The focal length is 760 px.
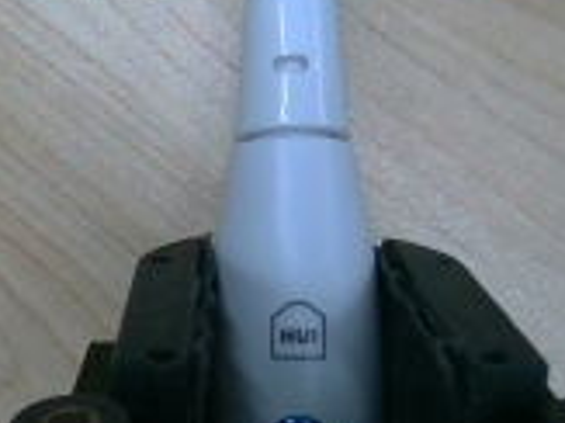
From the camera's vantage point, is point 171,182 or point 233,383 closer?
point 233,383

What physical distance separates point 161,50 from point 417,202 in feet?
0.150

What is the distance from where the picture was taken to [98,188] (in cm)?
11.6

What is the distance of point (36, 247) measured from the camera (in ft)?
0.376

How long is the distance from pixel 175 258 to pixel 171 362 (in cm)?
2.1

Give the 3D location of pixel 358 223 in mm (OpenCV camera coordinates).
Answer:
(9, 2, 90)

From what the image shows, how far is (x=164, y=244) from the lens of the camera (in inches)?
4.43

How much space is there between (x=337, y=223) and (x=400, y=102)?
3.6cm

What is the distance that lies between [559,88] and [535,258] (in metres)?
0.026

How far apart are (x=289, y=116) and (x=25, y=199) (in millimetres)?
50

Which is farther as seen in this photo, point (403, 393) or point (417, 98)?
point (417, 98)

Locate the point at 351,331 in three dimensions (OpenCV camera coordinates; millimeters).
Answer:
(8, 14, 87)

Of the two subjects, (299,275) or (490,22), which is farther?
(490,22)

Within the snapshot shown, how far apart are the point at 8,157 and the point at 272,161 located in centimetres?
5.0

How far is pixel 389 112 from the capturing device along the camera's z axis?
0.117m

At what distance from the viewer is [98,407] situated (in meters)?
0.070

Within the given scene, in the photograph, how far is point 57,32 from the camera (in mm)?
118

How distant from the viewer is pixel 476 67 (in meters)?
0.117

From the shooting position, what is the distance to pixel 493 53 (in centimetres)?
11.7

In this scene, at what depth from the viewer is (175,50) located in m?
0.117

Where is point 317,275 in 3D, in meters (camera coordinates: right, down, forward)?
(0.004, 0.007, 0.086)
